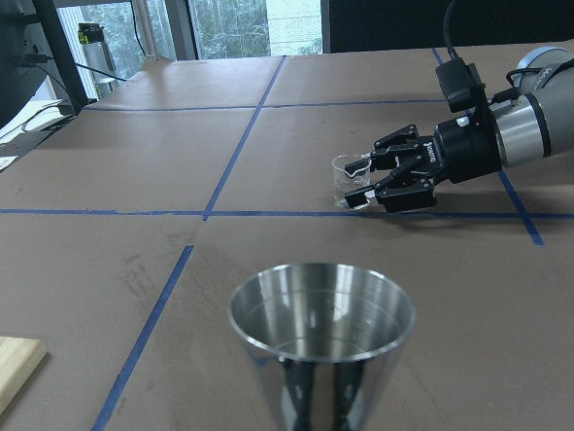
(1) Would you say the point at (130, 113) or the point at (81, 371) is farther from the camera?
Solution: The point at (130, 113)
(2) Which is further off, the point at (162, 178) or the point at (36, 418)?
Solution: The point at (162, 178)
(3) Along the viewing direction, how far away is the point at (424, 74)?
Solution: Approximately 102.1 centimeters
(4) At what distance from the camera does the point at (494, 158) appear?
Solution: Approximately 49.2 centimeters
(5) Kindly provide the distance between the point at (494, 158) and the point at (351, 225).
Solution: Approximately 17.6 centimeters
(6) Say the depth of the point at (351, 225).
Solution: Approximately 55.5 centimeters
